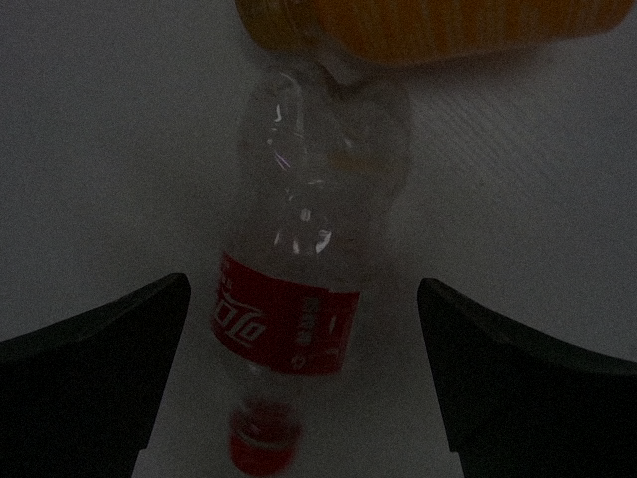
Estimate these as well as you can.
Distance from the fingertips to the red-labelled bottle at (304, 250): 1.5 centimetres.
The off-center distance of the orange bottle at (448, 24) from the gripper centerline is 4.4 centimetres right.
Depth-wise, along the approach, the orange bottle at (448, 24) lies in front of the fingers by 4.1 centimetres.
